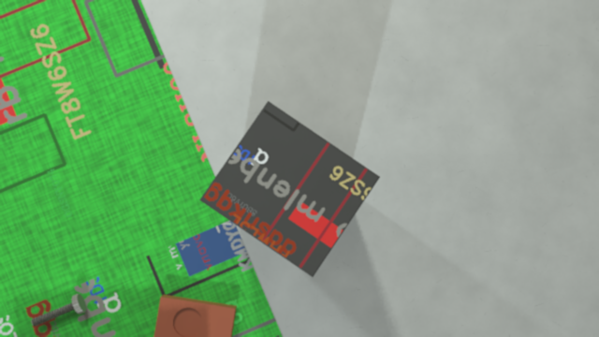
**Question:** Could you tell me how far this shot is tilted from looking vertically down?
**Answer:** 4°

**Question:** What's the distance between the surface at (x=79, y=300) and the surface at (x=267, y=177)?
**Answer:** 316mm

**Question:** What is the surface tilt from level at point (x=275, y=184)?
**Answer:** 0°

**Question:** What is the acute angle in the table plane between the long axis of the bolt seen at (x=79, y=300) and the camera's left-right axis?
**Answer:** 23°

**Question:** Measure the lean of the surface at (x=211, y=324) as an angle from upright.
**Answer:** 90°

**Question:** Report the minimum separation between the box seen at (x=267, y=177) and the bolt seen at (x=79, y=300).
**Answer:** 176mm

